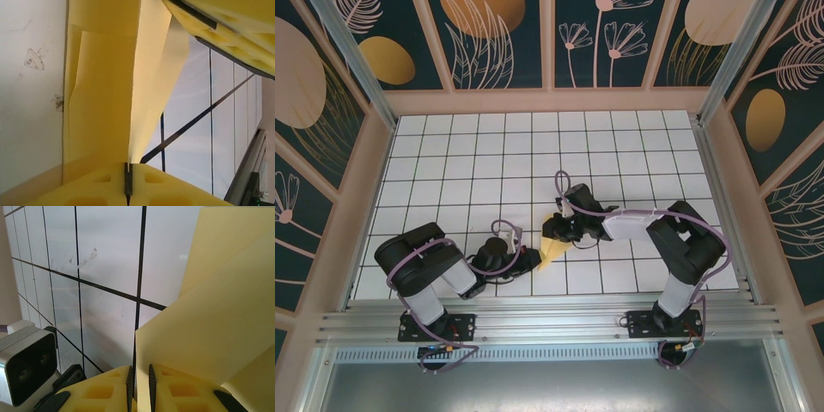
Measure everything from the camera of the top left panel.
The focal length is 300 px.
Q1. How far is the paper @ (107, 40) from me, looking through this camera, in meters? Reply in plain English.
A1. In this image, the depth of the paper @ (107, 40) is roughly 0.083 metres.

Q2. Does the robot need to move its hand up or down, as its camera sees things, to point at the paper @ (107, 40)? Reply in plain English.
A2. To line up on the paper @ (107, 40), the camera view shows the gripper should go up.

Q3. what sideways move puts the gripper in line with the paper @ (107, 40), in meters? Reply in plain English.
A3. The side offset from the fingertips to the paper @ (107, 40) works out to 0.006 metres to the left.

